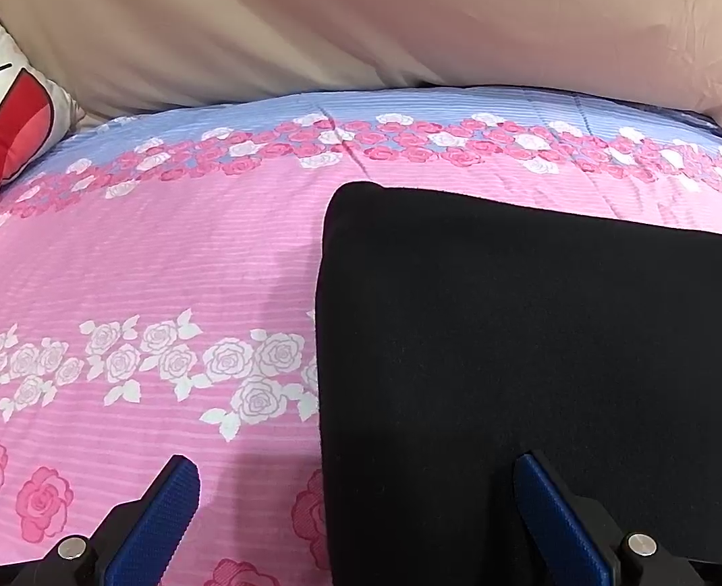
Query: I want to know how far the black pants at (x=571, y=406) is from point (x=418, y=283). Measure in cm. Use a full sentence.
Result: From the black pants at (x=571, y=406) to point (x=418, y=283) it is 7.0 centimetres.
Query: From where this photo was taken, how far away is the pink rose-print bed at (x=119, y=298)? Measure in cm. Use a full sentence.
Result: The pink rose-print bed at (x=119, y=298) has a depth from the camera of 23.1 centimetres.
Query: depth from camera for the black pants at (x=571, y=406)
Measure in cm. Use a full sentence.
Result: The depth of the black pants at (x=571, y=406) is 11.8 centimetres.
